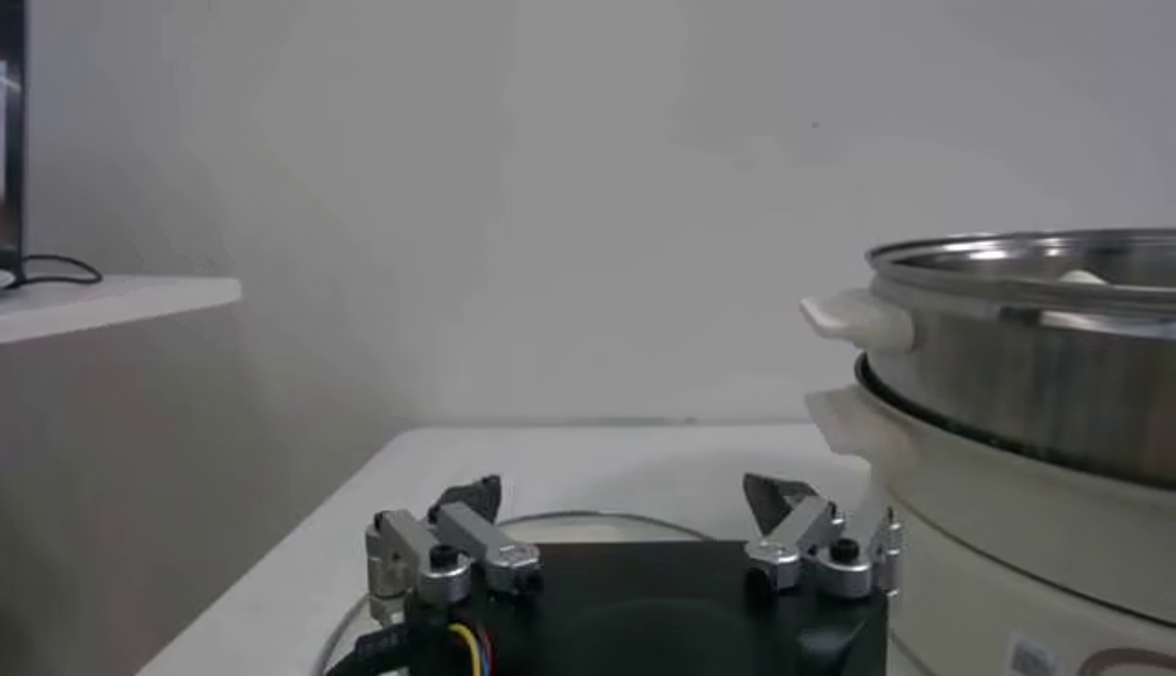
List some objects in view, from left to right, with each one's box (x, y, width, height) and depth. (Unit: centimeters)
- white shelf: [0, 276, 241, 68]; 37.4 cm
- white electric steamer pot: [801, 231, 375, 445]; 24.5 cm

